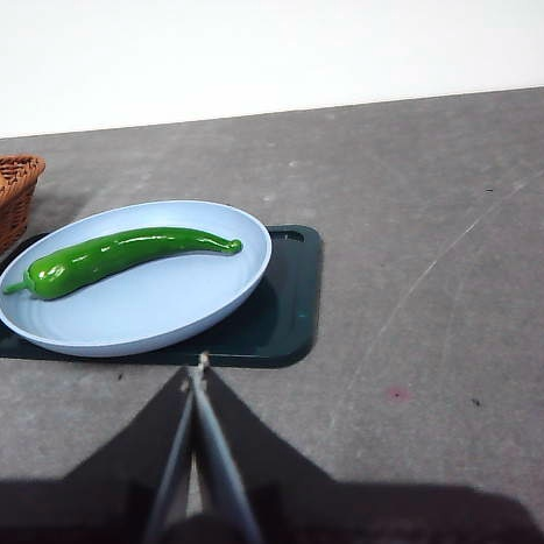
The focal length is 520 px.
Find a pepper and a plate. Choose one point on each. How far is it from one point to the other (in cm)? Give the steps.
Pepper: pixel (75, 267), depth ≈ 38.8 cm
Plate: pixel (157, 303), depth ≈ 37.3 cm
Difference in the image plane ≈ 6.7 cm
Depth difference = 38.8 − 37.3 = 1.5 cm
Straight-line distance = √(difference in the image plane² + depth difference²) = √(6.7² + 1.5²) = 6.9 cm
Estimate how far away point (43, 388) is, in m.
0.326
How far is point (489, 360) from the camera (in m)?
0.286
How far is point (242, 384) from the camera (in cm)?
30.2
